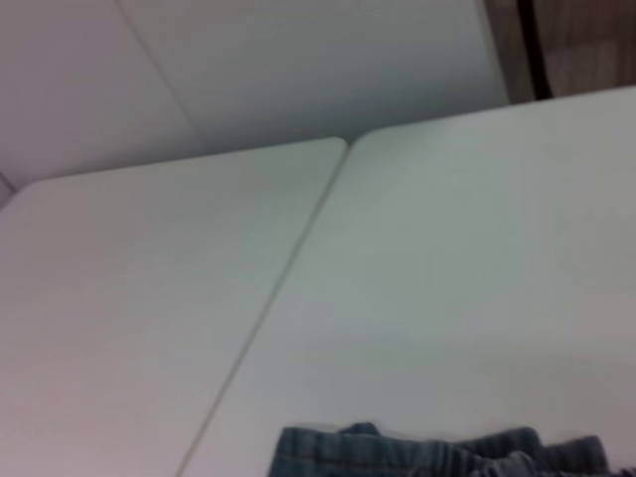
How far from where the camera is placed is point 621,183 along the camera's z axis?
44.4 centimetres

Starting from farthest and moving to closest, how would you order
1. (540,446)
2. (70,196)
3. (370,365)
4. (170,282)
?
(70,196)
(170,282)
(370,365)
(540,446)

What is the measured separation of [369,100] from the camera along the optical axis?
0.677 m

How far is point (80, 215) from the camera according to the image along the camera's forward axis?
830 mm

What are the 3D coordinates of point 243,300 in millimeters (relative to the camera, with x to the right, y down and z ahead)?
(-59, 52, 537)

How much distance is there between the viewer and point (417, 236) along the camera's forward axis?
1.640 ft

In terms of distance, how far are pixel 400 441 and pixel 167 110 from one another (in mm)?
562

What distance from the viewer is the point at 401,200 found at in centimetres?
54.4

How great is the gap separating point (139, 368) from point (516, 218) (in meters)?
0.339

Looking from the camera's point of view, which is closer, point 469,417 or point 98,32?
point 469,417

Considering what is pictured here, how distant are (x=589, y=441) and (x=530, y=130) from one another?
0.300 m

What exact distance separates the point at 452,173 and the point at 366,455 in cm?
27.1

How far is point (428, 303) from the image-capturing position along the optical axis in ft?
1.449

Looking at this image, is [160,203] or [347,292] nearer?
[347,292]

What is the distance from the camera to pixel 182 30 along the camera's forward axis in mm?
689

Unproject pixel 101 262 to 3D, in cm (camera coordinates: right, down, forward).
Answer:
(-24.1, 2.4, 70.3)

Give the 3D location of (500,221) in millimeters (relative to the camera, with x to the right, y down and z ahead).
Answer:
(147, -16, 471)

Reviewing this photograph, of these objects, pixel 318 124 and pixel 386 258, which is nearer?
pixel 386 258

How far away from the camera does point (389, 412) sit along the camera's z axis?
39.0cm

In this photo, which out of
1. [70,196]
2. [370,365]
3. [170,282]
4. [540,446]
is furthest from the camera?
[70,196]

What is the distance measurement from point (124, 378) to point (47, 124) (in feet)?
1.634

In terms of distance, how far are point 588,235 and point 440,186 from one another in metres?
0.143

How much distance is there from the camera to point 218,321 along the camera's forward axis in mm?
532
